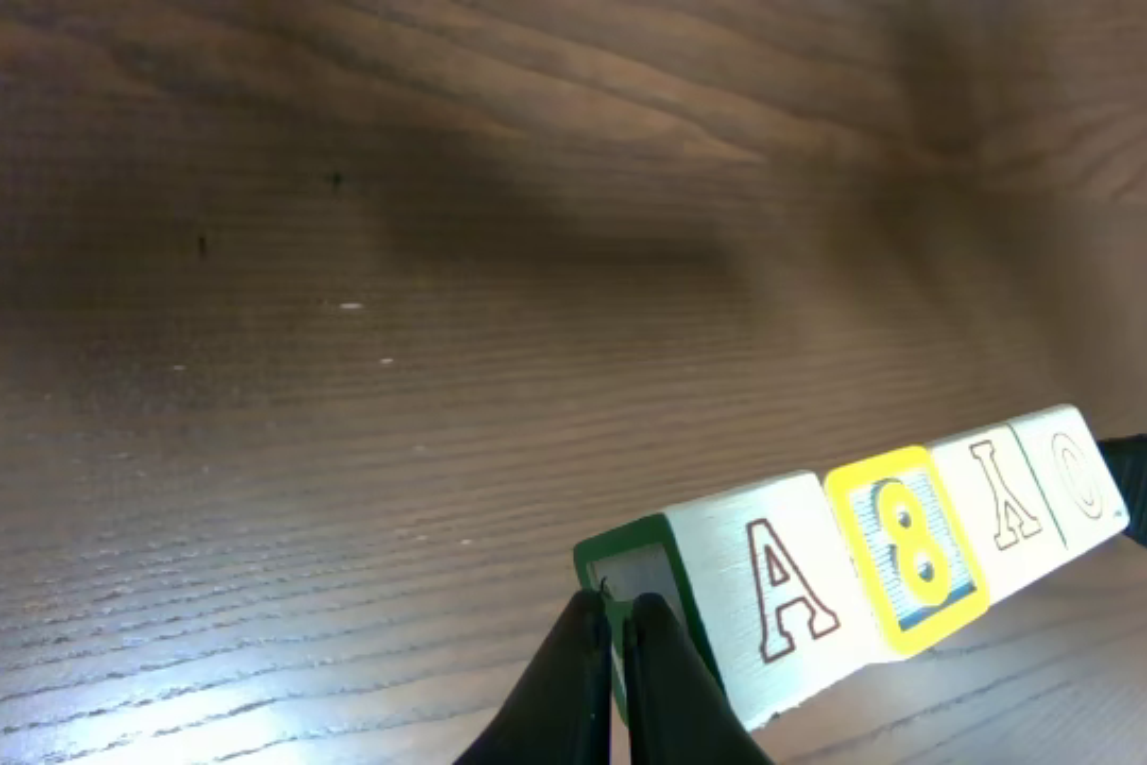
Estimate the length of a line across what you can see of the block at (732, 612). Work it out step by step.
Physical span ~ 2.9 cm
Edges: (688, 502), (773, 713)
Span in pixels = sqrt((773 - 688)**2 + (713 - 502)**2) = 227 px
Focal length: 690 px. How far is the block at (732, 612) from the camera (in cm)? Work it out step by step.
Distance = focal length * physical span / span in pixels = 690 * 2.9 / 227 = 8.8 cm
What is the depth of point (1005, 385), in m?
0.360
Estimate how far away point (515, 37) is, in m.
0.218
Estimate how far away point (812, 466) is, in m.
0.284
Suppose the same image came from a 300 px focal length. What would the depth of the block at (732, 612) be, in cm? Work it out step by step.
Distance = focal length * physical span / span in pixels = 300 * 2.9 / 227 = 3.8 cm
